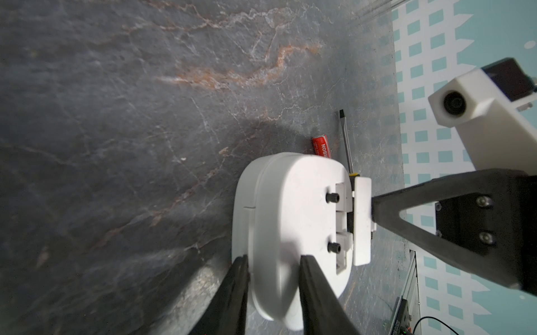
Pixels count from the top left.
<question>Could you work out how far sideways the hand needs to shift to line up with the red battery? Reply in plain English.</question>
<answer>About 0.047m right.</answer>
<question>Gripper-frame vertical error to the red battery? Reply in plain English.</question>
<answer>Looks like 0.024m up.</answer>
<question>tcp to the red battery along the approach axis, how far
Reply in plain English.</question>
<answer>I'd say 0.107m.</answer>
